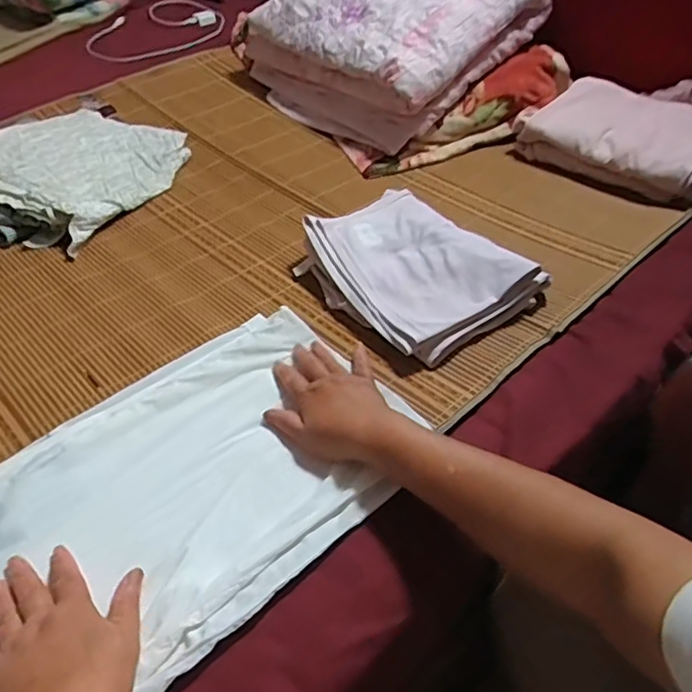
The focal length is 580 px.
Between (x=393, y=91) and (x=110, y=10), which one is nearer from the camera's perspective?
(x=393, y=91)

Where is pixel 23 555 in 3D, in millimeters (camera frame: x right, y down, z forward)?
(-268, 175, 481)

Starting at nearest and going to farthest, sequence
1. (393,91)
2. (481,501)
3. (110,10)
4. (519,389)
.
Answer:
1. (481,501)
2. (519,389)
3. (393,91)
4. (110,10)

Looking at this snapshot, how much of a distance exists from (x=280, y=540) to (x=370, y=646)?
0.366 feet

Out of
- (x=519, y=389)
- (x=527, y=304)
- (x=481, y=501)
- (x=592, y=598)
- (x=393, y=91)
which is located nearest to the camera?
(x=592, y=598)

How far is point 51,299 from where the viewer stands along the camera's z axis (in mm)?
727

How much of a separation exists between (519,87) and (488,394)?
0.627 meters

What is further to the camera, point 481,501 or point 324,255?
point 324,255

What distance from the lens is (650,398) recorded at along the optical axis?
63.3 centimetres

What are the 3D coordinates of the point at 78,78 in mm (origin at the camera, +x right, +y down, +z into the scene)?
(-519, -519, 1161)

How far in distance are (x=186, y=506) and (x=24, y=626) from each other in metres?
0.149

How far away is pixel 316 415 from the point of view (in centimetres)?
55.0

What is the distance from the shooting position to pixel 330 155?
983 mm

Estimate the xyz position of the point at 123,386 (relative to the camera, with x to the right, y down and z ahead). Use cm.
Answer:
(-24.0, 4.4, 62.9)

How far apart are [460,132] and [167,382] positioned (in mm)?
673

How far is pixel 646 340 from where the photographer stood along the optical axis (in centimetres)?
66.1

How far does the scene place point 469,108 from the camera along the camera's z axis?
3.195 feet

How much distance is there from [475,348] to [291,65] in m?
0.715

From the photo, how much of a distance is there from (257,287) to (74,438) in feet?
0.970

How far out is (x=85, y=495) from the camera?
520 mm

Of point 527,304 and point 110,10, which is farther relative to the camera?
point 110,10

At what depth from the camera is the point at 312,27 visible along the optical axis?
1.019 metres

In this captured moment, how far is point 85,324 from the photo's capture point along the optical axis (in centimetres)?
69.7
